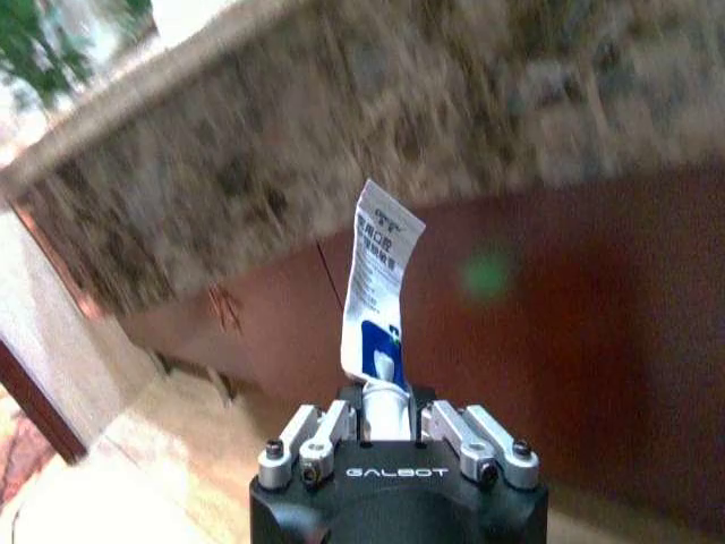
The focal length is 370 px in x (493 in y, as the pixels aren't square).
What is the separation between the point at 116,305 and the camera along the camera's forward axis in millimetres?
561
